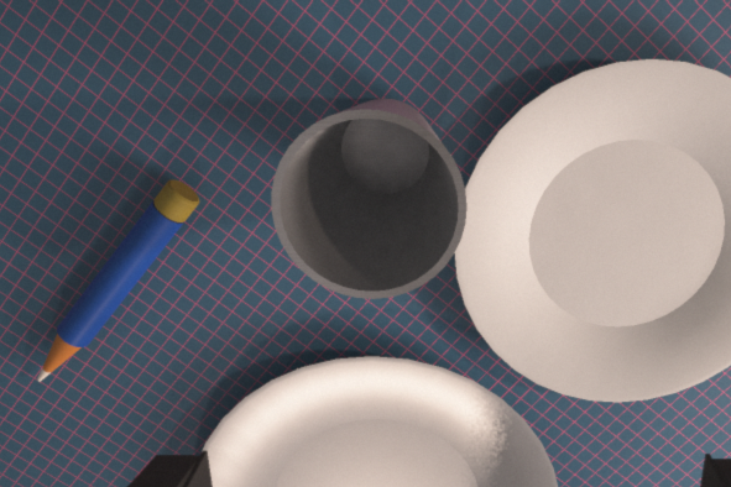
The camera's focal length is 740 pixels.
Question: How far would my fingertips travel in a straight line to get to the plate at (377, 486)?
(A) 100mm (B) 570mm (C) 179mm (D) 319mm
Answer: (D) 319mm

Question: How far would my fingertips travel in a straight line to get to the plate at (635, 230)?
(A) 147mm (B) 275mm
Answer: (B) 275mm

Question: How far would my fingertips travel in a straight line to get to the cup at (369, 200)?
(A) 243mm (B) 114mm
Answer: (A) 243mm

Question: How far would my fingertips travel in a straight line to get to the marker at (121, 272)?
(A) 291mm (B) 579mm
Answer: (A) 291mm

Question: How far would my fingertips travel in a straight line to get to the point at (349, 134)?
(A) 480mm (B) 257mm
Answer: (B) 257mm

Question: How far would my fingertips travel in a straight line to get to the point at (612, 143)?
(A) 148mm (B) 267mm
Answer: (B) 267mm

